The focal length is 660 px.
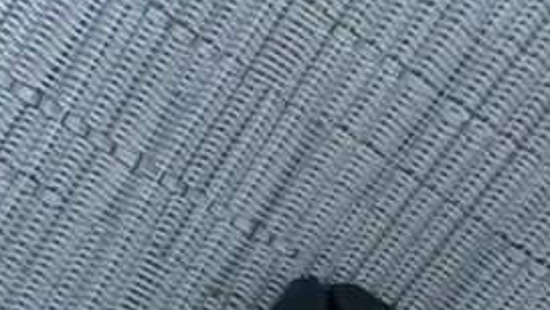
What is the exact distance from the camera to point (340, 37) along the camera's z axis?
0.091m

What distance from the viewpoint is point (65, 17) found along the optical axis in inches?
3.41

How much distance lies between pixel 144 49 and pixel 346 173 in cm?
3.3

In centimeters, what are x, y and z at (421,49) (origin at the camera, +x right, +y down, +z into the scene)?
(2.1, -1.5, 9.3)

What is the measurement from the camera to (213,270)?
9.3cm

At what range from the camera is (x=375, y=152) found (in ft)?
0.309

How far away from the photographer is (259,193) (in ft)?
0.304

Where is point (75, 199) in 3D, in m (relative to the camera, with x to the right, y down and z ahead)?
(-0.027, 0.006, 0.089)

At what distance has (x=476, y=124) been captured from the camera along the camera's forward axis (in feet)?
0.316

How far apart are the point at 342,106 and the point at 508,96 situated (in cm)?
2.5

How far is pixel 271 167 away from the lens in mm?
92

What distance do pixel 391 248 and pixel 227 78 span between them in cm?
3.5

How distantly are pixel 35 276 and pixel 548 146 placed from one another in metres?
0.077

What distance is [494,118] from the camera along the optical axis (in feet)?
0.318

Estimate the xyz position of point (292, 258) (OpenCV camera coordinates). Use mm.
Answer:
(2, 15, 95)

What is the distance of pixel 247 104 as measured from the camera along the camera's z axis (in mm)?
91
